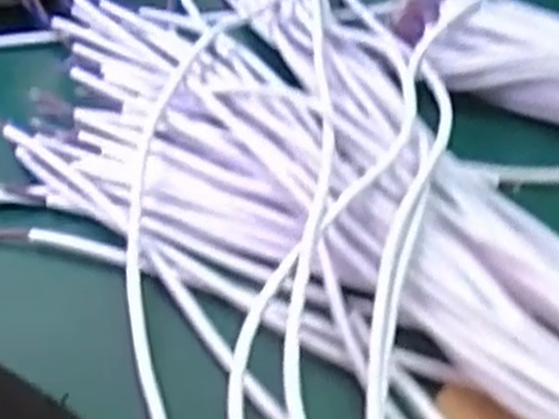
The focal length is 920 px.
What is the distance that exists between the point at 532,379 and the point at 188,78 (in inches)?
10.97

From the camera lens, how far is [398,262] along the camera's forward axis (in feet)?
1.377

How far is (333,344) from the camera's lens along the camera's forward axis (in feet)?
1.424

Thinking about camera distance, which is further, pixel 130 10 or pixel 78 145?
pixel 130 10

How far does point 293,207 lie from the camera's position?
48.0 cm

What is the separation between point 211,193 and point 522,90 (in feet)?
0.646

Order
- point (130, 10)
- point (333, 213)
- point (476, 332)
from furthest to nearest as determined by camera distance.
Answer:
point (130, 10) → point (333, 213) → point (476, 332)

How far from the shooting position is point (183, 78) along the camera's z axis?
0.555 metres

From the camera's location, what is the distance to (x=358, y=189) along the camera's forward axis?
0.451 meters

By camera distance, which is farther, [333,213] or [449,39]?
[449,39]

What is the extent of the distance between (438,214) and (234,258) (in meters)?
0.111

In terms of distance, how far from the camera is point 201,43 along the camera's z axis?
0.574 meters

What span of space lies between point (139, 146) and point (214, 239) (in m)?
0.080

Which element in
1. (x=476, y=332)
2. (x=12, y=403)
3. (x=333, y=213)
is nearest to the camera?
(x=12, y=403)

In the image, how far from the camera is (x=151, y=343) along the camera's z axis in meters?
0.508

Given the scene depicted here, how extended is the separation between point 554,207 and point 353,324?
6.17 inches

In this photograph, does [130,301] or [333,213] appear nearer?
[333,213]

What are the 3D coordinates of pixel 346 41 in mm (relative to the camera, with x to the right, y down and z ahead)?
(42, -105, 585)

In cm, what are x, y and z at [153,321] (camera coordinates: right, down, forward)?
(-6.7, 6.0, 50.1)

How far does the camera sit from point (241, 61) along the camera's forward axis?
587 millimetres

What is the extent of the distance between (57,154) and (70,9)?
150 millimetres

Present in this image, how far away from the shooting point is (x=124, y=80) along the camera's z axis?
1.925 feet

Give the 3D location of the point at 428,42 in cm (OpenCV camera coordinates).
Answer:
(9.3, -10.3, 57.3)
